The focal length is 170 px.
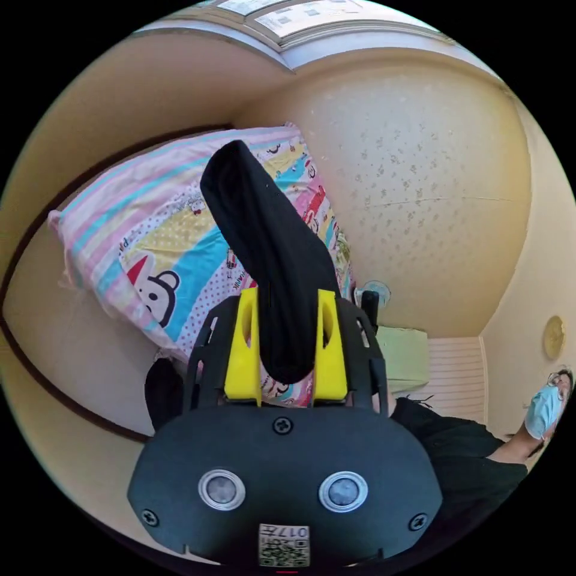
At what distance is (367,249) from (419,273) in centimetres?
75.3

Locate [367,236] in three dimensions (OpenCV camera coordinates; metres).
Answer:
(0.835, -0.633, 1.659)

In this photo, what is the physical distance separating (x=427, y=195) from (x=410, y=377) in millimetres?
2372

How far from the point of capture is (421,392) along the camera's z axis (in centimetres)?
199.4

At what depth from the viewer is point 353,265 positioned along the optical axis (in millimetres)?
2016

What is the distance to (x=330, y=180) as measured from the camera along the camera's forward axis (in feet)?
4.418

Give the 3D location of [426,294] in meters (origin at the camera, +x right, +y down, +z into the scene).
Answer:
(1.855, 0.004, 1.858)

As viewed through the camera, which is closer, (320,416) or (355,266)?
(320,416)

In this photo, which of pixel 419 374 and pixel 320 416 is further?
pixel 419 374

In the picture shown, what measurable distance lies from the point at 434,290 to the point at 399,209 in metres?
1.243

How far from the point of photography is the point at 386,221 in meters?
1.453

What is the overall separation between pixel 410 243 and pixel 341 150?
115.8 cm

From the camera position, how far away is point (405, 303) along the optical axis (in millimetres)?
2104

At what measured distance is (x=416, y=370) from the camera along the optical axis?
1.973m

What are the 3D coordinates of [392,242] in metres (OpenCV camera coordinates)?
(1.109, -0.562, 1.590)

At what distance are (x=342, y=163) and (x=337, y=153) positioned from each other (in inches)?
4.12

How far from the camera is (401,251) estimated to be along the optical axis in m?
1.616

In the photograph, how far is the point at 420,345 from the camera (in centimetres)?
210.9

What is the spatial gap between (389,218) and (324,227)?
70.0cm

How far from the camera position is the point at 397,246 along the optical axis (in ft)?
5.259

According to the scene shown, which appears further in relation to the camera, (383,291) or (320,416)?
(383,291)
